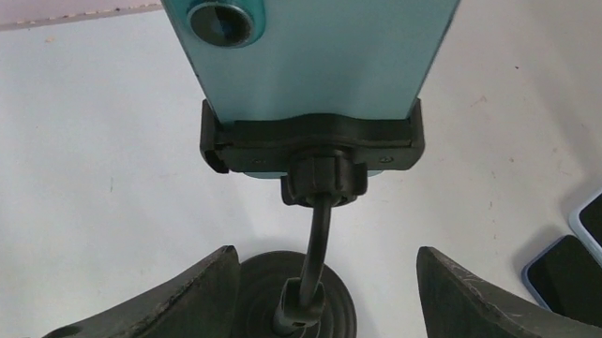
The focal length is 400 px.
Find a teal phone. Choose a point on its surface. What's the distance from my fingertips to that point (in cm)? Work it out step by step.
Where the fingertips would meet: at (323, 255), depth: about 14.9 cm
Teal phone: at (303, 47), depth: about 11.0 cm
Forward = object depth - fingertip depth = 11.0 - 14.9 = -3.9 cm
Right of the fingertips: about -0.5 cm
Down from the fingertips: about -6.1 cm
Total distance = sqrt(forward^2 + right^2 + down^2) = sqrt((-3.9)^2 + (-0.5)^2 + (-6.1)^2) = 7.3 cm
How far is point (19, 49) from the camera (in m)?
0.35
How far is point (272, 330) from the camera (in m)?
0.29
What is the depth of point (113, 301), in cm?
29.6
